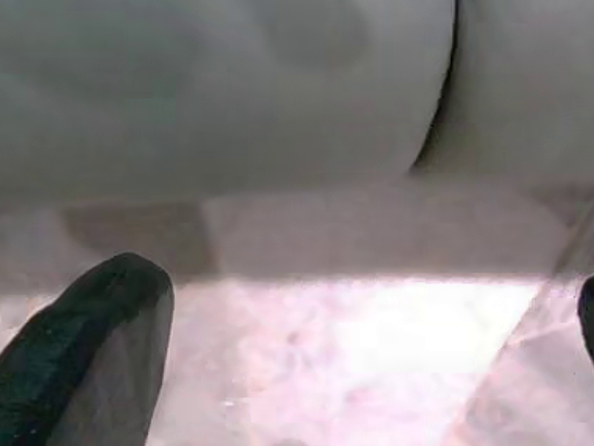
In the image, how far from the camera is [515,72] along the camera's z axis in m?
0.237

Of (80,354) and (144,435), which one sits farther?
(144,435)

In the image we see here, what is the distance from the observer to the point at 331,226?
25.34 inches

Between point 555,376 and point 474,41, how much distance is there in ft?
1.629

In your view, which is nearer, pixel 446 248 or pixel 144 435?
pixel 144 435

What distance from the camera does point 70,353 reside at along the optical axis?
70 mm

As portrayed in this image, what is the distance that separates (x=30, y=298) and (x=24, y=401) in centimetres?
62.0

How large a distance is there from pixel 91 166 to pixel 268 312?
398 millimetres

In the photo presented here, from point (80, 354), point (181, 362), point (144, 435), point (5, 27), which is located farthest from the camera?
point (181, 362)

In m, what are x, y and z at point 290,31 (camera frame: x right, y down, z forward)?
(-0.002, -0.067, 0.225)

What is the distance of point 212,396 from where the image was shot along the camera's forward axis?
624 mm

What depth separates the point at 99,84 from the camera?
22.9 centimetres

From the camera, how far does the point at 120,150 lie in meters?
0.251

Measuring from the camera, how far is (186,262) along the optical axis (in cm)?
63.9

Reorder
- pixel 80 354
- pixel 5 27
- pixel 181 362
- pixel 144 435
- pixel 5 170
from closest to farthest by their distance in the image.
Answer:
pixel 80 354
pixel 144 435
pixel 5 27
pixel 5 170
pixel 181 362

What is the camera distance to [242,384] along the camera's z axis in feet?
2.058

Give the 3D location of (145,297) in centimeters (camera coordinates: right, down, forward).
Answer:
(-2.2, 1.1, 9.1)

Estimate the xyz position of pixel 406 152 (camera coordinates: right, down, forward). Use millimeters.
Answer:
(48, -30, 276)

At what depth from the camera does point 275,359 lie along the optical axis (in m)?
0.630

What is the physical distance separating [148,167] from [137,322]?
184 millimetres

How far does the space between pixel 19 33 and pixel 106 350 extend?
17.9 centimetres

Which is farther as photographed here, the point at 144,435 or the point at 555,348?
the point at 555,348

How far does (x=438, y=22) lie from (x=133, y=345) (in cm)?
18.4
